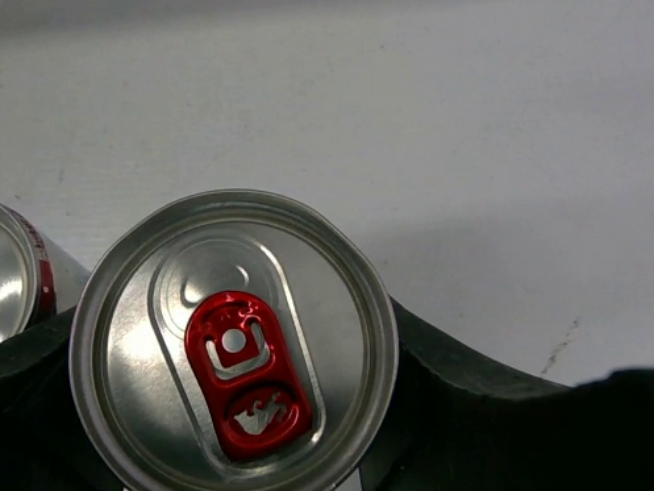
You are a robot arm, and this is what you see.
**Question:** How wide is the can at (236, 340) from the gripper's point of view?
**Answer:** 5.1 centimetres

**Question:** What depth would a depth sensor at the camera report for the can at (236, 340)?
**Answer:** 8.2 centimetres

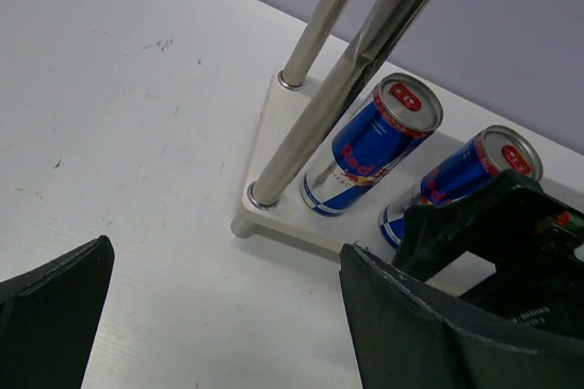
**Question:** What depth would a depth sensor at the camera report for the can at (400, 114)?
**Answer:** 28.1 centimetres

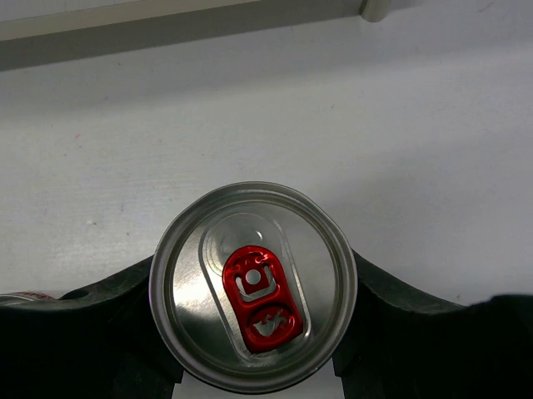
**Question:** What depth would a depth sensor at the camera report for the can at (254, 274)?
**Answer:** 8.2 centimetres

